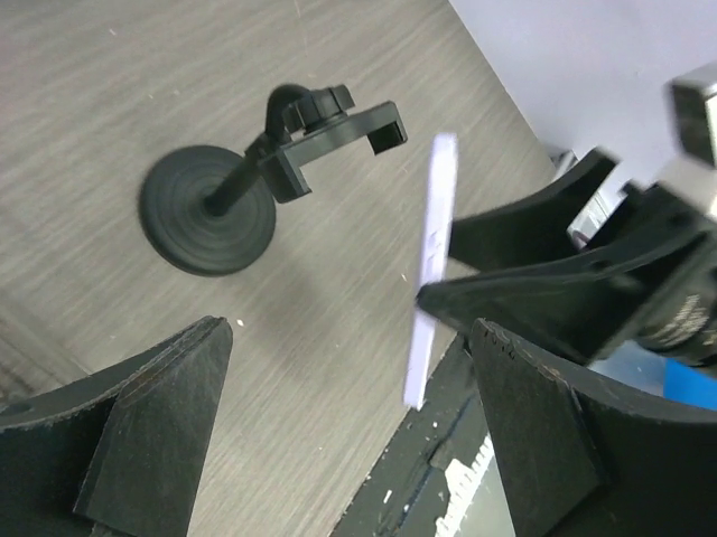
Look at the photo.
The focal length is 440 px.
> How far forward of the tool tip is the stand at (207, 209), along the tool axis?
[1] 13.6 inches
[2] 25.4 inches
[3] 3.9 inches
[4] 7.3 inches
[4]
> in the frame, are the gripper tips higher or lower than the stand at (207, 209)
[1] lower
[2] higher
[1]
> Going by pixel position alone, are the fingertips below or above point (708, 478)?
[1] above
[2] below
[1]
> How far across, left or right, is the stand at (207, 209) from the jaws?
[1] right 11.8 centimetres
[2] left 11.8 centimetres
[2]
